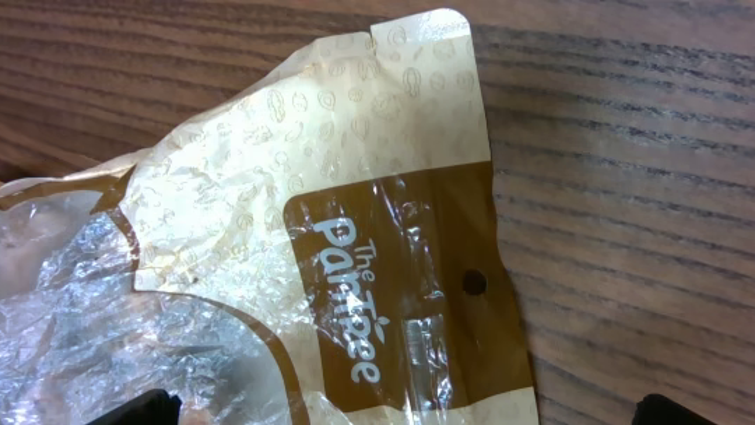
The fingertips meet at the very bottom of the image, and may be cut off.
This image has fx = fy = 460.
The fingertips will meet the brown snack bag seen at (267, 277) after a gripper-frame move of 4.6 centimetres to the left, 0.5 centimetres up and 5.1 centimetres forward.
